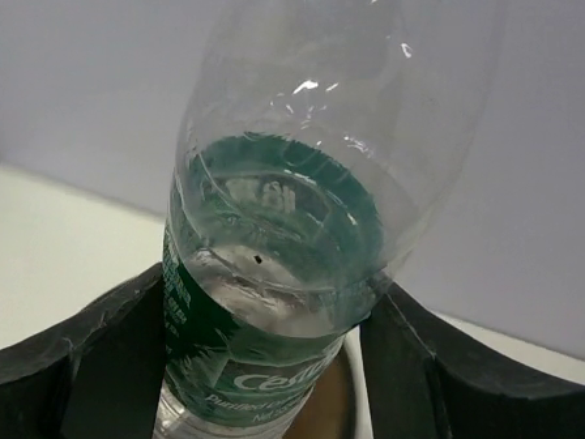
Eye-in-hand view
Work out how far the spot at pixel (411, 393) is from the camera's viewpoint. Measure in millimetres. Approximately 84 millimetres.
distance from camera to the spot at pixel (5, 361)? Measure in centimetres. The spot at pixel (5, 361) sits about 7.9 centimetres away.
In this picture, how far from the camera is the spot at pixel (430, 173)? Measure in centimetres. That's 47.6 centimetres.
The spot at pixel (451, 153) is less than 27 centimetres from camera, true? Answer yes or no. No.
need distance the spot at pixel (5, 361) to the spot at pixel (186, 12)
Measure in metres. ~0.462 metres
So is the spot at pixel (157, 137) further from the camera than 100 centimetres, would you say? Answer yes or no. No.
